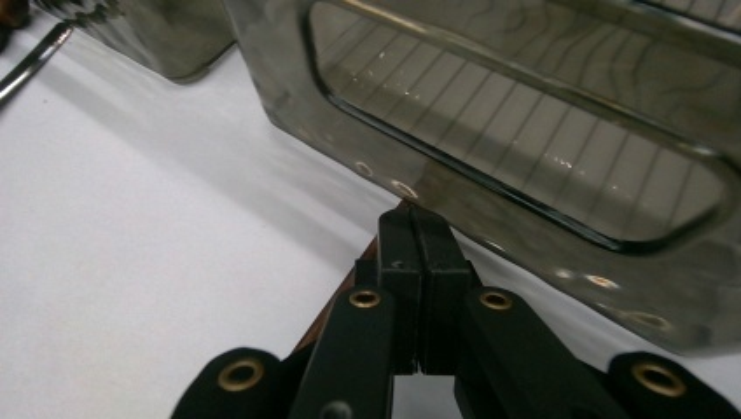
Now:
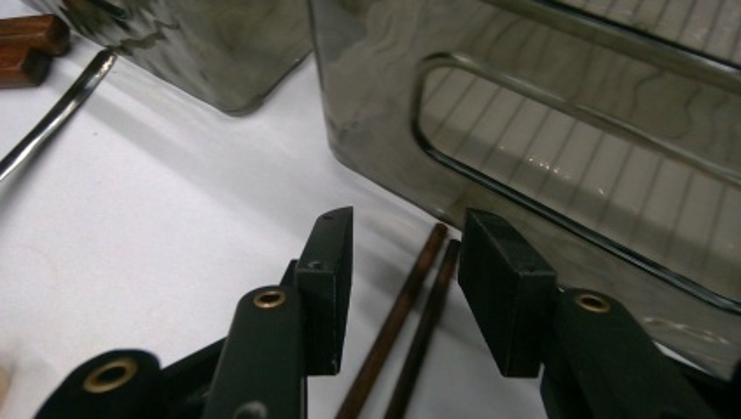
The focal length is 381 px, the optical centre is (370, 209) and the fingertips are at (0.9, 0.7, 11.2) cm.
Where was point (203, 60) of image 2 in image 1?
[136, 21]
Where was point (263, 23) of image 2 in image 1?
out of view
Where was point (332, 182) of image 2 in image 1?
[268, 145]
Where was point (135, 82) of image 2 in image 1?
[88, 53]
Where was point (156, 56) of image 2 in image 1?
[104, 26]
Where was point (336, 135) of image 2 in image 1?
[262, 95]
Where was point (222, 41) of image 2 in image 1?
[155, 4]
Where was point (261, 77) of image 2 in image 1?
[204, 45]
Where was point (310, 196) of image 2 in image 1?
[247, 159]
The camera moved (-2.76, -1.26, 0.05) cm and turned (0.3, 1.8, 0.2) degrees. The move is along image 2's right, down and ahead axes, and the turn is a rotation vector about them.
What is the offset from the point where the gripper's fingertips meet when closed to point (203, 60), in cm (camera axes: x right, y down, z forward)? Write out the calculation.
Match in image 1: (136, 21)
Lens distortion: small
Corrected for the turn = (136, 21) rotated by (-0.3, -1.8, -0.2) degrees = (119, 21)
Disparity in x = 119 - 203 = -84 px
Pixels from centre = 119 - 370 = -251 px
Depth = (focal length × move right - pixels from centre × move ahead) / disparity = (381 × (-2.76) - (-251) × 0.05) / (-84) = (-1051.56 - (-12.55)) / (-84) = -1039.01 / (-84) = 12.4 cm
Right of the camera = (x - centre x) × depth / focal length = (203 - 370) × 12.4 / 381 = -5.4 cm
Down from the camera = (y - centre y) × depth / focal length = (60 - 209) × 12.4 / 381 = -4.8 cm
From the fingertips = (right, down, depth) - fingertips = (-5.4, -4.8, 12.4) - (0.9, 0.7, 11.2) = (-6.3, -5.5, 1.2) cm
Between the fingers? no
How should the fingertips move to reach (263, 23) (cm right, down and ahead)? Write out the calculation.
Match in image 1: out of view, so can't triangulate
Estimated depth ≈ 13.0 cm
Right of the camera = (x - centre x) × depth / focal length = (263 - 370) × 13.0 / 381 = -3.7 cm
Down from the camera = (y - centre y) × depth / focal length = (23 - 209) × 13.0 / 381 = -6.3 cm
From the fingertips = (right, down, depth) - fingertips = (-3.7, -6.3, 13.0) - (0.9, 0.7, 11.2) = (-4.6, -7.0, 1.8) cm
Between the fingers? no
